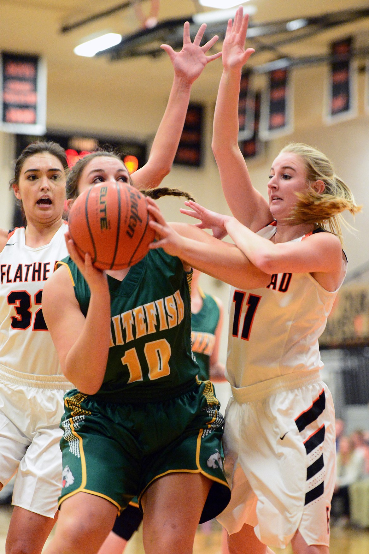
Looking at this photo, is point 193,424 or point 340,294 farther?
point 340,294

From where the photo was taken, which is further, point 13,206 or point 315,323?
point 13,206

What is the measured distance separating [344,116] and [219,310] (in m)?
7.49

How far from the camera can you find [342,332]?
738 inches

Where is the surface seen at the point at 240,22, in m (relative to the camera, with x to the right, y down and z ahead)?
(0.27, -1.24, 6.56)

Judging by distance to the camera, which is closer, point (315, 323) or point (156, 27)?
point (315, 323)

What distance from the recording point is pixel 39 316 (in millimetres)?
6859

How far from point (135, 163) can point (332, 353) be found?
7188mm

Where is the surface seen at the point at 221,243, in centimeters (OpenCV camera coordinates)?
(15, -14, 549)

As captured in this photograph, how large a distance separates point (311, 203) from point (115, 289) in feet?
3.43

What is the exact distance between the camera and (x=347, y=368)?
656 inches

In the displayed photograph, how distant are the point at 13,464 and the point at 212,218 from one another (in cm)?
175

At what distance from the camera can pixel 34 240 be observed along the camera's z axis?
742cm

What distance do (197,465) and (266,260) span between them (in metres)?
0.86

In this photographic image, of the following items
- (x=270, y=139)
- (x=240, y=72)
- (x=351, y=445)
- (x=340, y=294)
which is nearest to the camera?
(x=240, y=72)

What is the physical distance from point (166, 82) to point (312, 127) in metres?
3.04

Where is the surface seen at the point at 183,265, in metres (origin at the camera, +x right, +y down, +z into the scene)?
(-0.01, -0.05, 5.64)

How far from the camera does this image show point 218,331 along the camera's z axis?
10.7 metres

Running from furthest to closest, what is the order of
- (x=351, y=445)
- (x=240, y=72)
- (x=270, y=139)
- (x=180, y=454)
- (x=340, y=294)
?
(x=270, y=139) > (x=340, y=294) > (x=351, y=445) > (x=240, y=72) > (x=180, y=454)

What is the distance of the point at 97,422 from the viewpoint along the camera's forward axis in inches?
210

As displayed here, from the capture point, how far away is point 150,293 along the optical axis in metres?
5.43

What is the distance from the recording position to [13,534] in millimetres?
6266

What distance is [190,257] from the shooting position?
5062 millimetres
